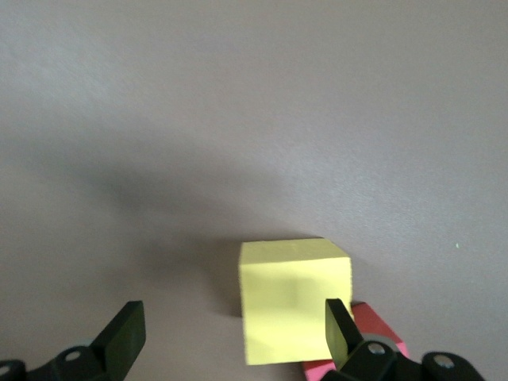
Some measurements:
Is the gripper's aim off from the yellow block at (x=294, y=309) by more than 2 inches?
no
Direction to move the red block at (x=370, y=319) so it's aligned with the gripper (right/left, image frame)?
left
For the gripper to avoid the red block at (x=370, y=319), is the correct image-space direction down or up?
up
